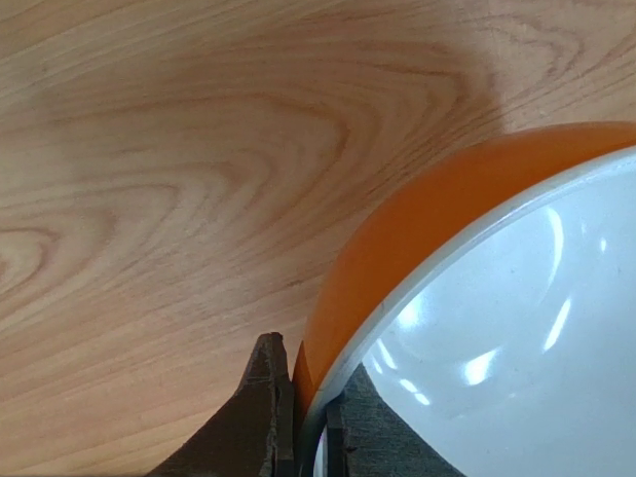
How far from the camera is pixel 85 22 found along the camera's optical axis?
16.3 centimetres

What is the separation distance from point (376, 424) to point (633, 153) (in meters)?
0.055

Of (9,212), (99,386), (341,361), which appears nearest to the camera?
(341,361)

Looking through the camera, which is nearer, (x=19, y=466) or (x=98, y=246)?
(x=98, y=246)

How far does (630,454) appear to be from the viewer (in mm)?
161

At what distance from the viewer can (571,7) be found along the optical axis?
0.185m

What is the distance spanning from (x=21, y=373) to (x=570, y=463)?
15.9 centimetres

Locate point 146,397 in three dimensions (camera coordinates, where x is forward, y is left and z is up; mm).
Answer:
(212, 55, -51)

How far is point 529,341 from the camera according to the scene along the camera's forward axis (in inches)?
6.69

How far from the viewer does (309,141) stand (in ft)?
0.613

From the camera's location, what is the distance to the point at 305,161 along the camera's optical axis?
189 millimetres

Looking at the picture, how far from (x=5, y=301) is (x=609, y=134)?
16.2 centimetres

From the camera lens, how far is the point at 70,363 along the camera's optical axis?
0.202m

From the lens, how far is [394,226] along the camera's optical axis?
11.5 centimetres

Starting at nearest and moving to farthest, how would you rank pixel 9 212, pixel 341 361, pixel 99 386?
pixel 341 361
pixel 9 212
pixel 99 386

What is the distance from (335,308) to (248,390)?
2.0cm

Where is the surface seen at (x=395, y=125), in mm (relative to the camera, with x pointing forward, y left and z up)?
(190, -22, 31)

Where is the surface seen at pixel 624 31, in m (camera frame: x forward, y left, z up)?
(0.190, -0.086, 0.058)

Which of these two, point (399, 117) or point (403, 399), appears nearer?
point (403, 399)

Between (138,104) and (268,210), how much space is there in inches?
1.81

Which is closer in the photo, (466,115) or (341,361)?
(341,361)

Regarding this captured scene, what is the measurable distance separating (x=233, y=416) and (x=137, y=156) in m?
0.103

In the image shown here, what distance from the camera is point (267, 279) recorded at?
0.202 metres
